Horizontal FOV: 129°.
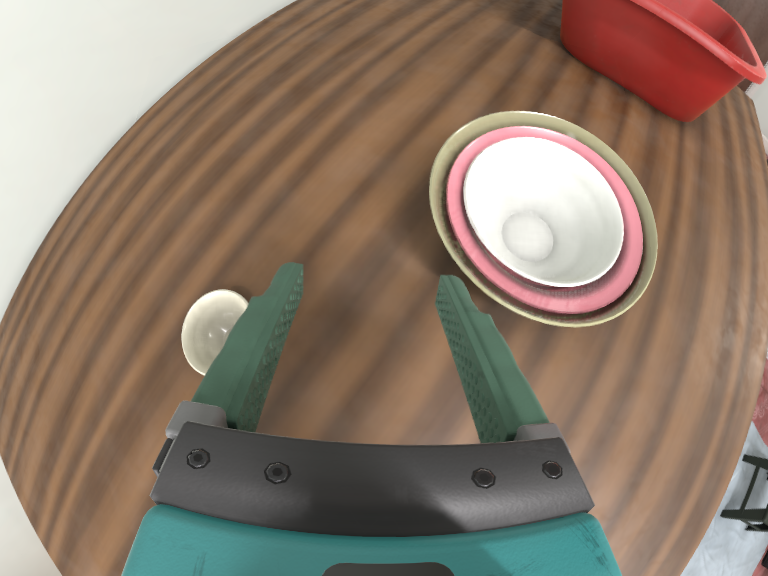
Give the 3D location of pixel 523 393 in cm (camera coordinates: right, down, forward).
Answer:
(4.1, 3.1, 9.1)

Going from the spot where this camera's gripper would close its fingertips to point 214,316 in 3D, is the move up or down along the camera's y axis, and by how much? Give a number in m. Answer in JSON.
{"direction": "down", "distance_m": 0.024}

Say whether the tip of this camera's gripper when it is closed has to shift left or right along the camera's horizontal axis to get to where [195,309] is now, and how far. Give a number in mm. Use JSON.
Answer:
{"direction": "left", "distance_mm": 137}

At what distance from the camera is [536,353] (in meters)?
0.237

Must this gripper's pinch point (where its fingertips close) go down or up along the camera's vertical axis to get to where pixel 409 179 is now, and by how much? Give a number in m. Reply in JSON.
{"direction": "up", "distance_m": 0.095}

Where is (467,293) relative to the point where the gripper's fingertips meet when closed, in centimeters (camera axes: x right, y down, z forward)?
(4.4, 0.4, -1.7)

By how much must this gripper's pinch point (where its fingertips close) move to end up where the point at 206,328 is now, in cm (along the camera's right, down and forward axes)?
(-13.4, 3.4, 7.6)

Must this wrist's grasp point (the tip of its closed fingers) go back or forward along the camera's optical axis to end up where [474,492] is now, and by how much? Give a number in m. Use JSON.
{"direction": "back", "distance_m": 0.117}

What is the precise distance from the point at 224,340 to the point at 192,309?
0.038 meters

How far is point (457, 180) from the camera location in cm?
21.8

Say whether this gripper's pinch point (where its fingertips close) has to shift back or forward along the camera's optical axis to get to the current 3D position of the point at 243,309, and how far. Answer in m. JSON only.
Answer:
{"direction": "forward", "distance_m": 0.073}

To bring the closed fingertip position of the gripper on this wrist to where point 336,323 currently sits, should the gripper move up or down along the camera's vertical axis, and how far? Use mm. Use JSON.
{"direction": "down", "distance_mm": 29}

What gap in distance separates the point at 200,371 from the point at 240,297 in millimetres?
62

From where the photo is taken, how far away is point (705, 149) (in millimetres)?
293

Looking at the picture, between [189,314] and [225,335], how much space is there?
0.119 ft

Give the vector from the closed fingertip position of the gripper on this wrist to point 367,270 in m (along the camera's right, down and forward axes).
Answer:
(-0.006, -0.012, 0.100)

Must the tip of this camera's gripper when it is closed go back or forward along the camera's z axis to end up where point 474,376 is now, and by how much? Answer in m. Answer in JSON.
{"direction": "back", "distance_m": 0.063}

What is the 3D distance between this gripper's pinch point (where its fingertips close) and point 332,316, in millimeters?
98

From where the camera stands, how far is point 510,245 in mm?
252

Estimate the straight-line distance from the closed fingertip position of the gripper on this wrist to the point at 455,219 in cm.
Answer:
7.7
